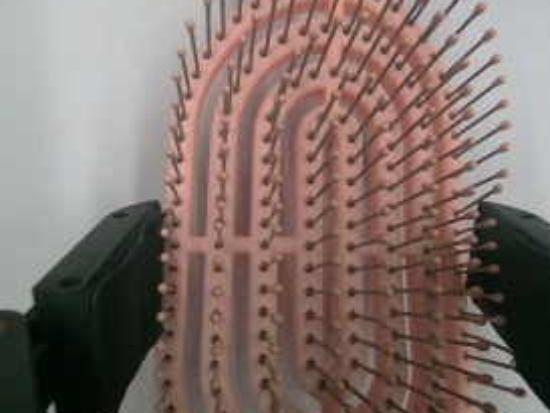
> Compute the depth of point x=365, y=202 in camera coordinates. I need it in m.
around 0.099 m
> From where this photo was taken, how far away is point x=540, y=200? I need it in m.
around 0.142 m
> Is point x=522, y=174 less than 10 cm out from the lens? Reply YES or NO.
NO
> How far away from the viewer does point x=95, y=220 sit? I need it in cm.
around 11.7 cm
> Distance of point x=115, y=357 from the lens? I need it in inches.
around 2.7 in
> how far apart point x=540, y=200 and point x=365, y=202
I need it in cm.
around 8.0 cm
